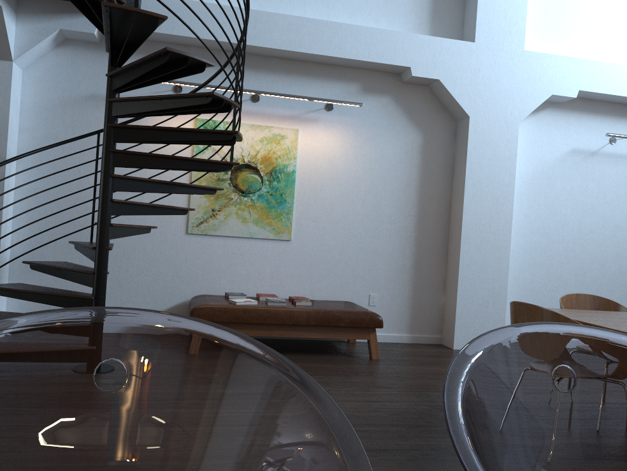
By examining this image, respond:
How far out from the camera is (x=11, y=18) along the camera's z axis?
5.10m

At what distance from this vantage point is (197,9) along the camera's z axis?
219 inches

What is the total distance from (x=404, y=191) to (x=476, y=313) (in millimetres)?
1562

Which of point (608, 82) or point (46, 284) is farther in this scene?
point (608, 82)

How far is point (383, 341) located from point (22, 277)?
3.81 meters

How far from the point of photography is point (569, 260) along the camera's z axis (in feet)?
22.3

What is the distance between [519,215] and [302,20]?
3321mm

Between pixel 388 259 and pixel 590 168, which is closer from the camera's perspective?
pixel 388 259

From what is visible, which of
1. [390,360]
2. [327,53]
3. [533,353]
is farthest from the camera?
[327,53]

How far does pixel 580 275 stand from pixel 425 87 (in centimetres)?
293

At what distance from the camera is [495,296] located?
627cm

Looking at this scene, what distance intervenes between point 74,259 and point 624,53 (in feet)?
22.2

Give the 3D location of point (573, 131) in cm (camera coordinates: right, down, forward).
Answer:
(311, -125, 679)

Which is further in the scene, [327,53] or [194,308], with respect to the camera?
[327,53]

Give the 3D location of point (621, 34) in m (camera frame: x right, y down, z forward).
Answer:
(3.75, -2.45, 6.91)

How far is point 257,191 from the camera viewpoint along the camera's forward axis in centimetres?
600

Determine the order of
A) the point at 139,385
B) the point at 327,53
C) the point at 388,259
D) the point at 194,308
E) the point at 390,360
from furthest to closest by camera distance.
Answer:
the point at 388,259
the point at 327,53
the point at 390,360
the point at 194,308
the point at 139,385

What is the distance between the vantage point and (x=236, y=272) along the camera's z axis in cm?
597

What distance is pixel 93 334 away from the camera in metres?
0.68

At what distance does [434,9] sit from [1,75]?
14.9 feet

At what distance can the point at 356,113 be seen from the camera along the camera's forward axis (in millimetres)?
6222

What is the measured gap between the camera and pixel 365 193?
6.25 meters

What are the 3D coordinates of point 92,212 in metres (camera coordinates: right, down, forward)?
(-2.02, -0.21, 5.15)
